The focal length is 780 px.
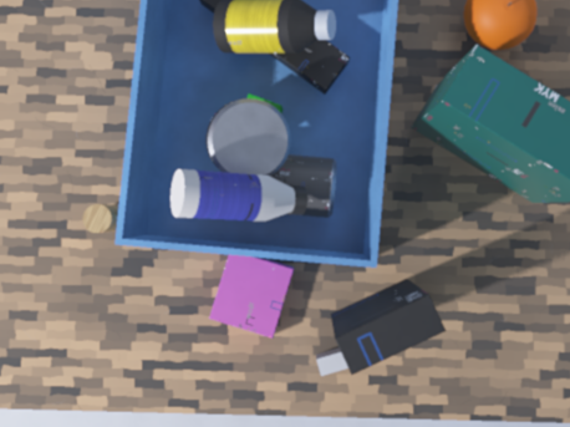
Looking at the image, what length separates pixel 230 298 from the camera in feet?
2.85

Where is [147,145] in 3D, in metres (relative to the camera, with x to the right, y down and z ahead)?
(-0.150, -0.075, 0.849)

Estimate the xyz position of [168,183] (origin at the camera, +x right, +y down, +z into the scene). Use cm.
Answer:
(-13.3, -3.5, 89.4)

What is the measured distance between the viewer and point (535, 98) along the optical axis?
0.67 metres

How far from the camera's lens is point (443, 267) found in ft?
2.91

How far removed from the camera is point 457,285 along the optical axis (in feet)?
2.91

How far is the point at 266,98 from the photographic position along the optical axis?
0.89 meters

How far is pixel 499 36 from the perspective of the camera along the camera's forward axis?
0.82 metres

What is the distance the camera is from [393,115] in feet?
2.91

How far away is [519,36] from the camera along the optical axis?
82.5 cm

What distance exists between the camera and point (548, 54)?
0.88 meters

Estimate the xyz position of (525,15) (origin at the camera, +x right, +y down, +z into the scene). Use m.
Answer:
(0.259, -0.212, 0.814)

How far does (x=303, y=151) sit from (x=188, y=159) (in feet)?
0.43
